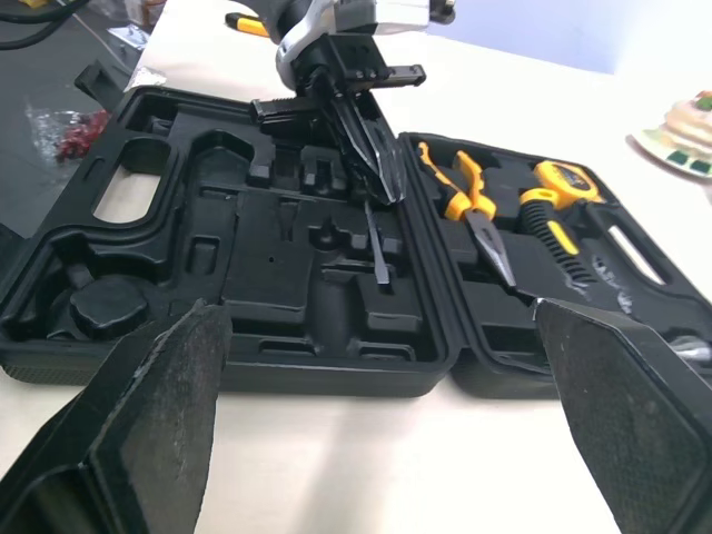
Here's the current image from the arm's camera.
By my estimate, the surface at x=407, y=446 is 18.5 centimetres from the camera.
From the viewpoint of this photo, the surface at x=330, y=372 is 18.0 centimetres away.
The surface at x=167, y=286 is at a depth of 20.3 centimetres.
The photo places the surface at x=241, y=29 at a depth of 51.1 centimetres.
From where the picture was taken, the surface at x=278, y=513 is about 15.5 centimetres away.
